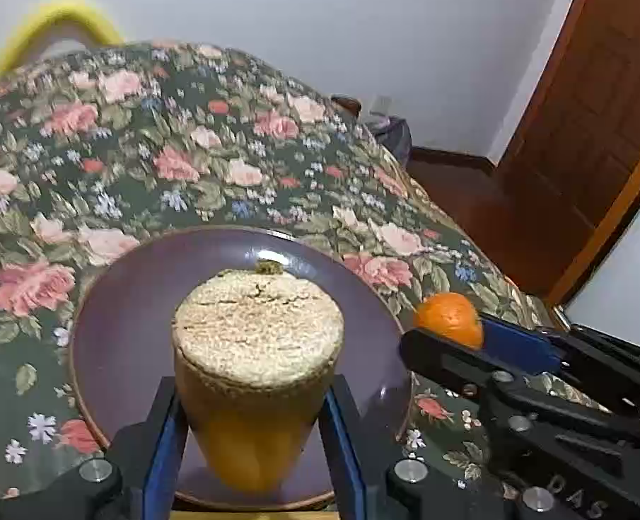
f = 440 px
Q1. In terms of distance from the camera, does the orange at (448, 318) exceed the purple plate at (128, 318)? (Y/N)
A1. N.

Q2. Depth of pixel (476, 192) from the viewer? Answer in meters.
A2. 2.114 m.

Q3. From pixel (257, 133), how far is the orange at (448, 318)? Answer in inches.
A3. 15.8 in.

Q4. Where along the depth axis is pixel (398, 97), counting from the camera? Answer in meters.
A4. 1.798 m.

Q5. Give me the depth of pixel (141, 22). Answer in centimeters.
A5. 114.0 cm.

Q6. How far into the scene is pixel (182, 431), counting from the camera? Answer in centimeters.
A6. 9.9 cm.

